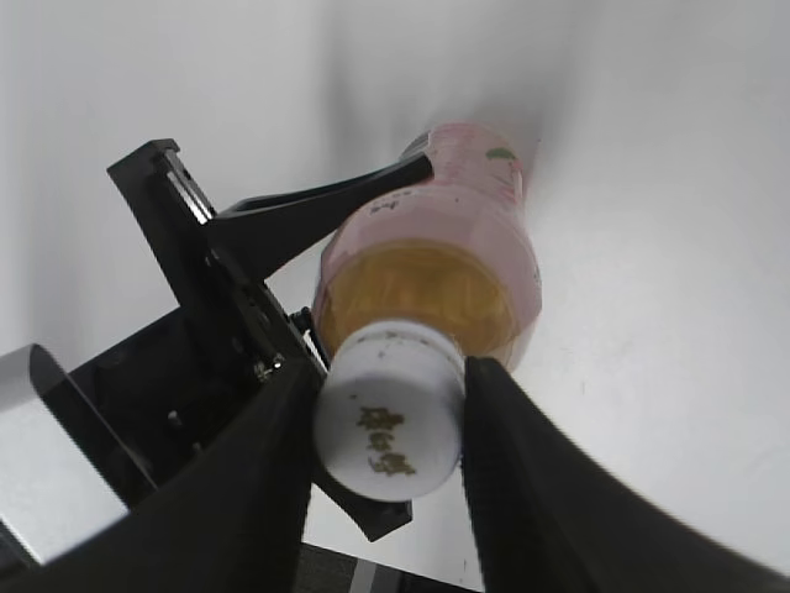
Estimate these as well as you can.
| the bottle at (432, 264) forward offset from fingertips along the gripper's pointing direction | 3.0 cm |
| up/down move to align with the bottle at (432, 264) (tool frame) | up by 1.7 cm |
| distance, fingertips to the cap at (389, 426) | 1.1 cm |
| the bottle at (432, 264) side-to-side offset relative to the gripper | right by 1.0 cm |
